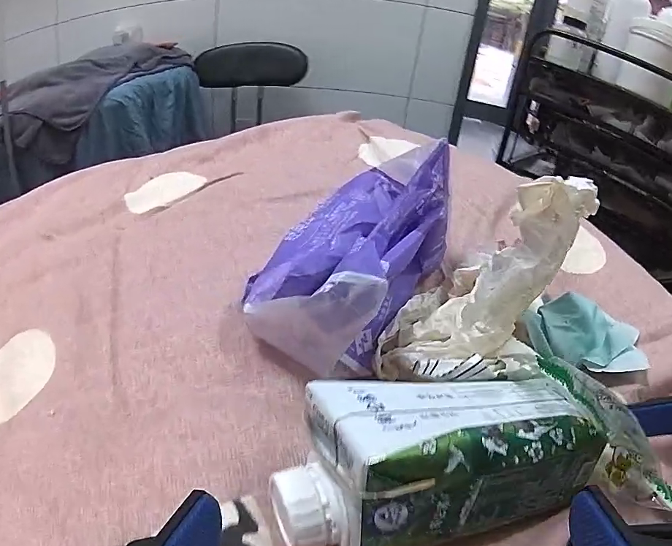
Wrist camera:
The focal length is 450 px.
the point at (73, 114) camera range (centimetres) ... 68.5
more distant of the point at (35, 276) / the point at (481, 377) ... point at (35, 276)
camera depth of the point at (489, 283) (centimetres) ... 16.8
distance from camera to the point at (47, 175) (centimetres) ... 70.7
range to the point at (669, 427) (centimetres) ... 14.6
depth reading for the point at (50, 231) (centimetres) ... 31.2
